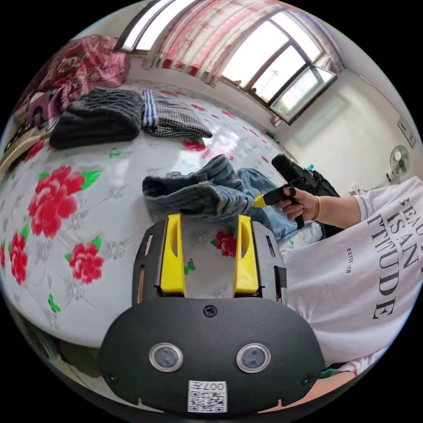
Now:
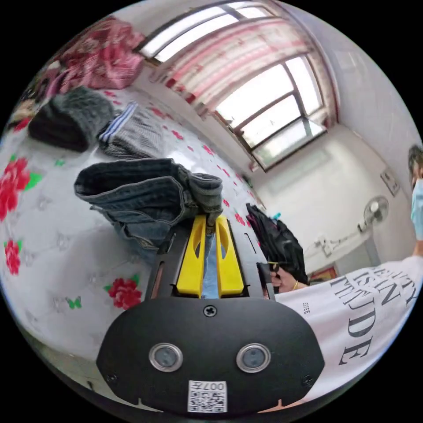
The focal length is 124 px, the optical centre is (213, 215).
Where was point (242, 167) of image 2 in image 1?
[264, 124]
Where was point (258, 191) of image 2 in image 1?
[286, 145]
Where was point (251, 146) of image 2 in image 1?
[267, 101]
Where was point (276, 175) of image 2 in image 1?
[300, 126]
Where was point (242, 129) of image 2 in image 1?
[253, 87]
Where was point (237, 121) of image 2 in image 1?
[245, 81]
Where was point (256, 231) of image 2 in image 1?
[297, 184]
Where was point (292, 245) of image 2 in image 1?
[331, 193]
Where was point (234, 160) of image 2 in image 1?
[254, 118]
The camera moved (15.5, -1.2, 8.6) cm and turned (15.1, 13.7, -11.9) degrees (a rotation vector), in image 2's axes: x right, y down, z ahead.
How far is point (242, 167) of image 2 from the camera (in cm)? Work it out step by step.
Same point in image 1: (264, 124)
Lens distortion: too large to triangulate
Depth by eye: about 263.9 cm
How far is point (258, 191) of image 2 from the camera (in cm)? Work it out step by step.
Same point in image 1: (286, 145)
Lens distortion: too large to triangulate
Depth by eye: about 277.0 cm
